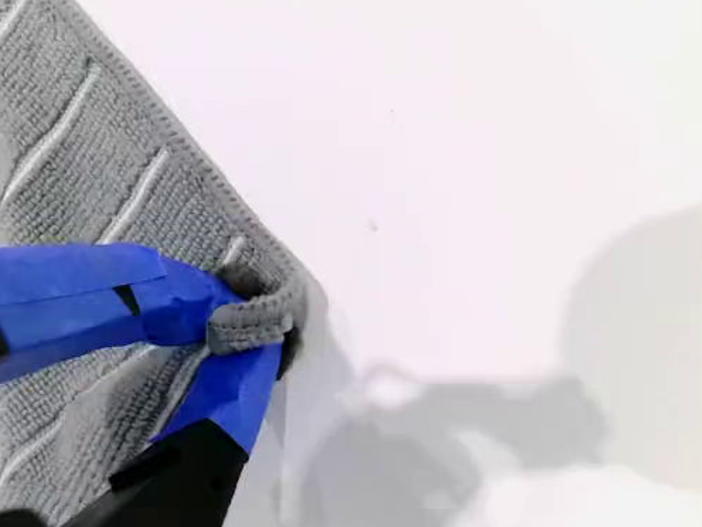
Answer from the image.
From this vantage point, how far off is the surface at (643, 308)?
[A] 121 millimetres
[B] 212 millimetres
A
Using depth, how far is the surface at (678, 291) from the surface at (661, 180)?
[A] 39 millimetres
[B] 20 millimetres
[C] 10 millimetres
B
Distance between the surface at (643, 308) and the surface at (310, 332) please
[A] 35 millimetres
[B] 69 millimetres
B
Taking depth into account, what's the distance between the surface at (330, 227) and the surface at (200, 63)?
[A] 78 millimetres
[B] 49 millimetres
B
